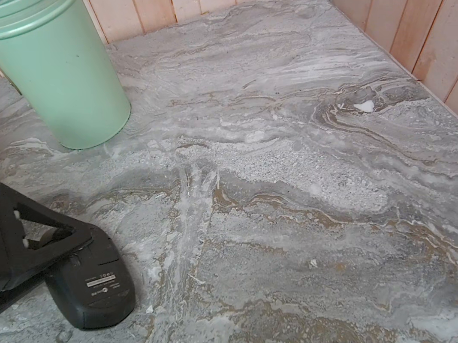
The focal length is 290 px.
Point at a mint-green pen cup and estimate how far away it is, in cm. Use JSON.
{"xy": [37, 34], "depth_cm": 27.2}
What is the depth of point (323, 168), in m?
0.30
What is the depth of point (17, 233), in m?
0.19
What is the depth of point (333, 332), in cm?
21.7
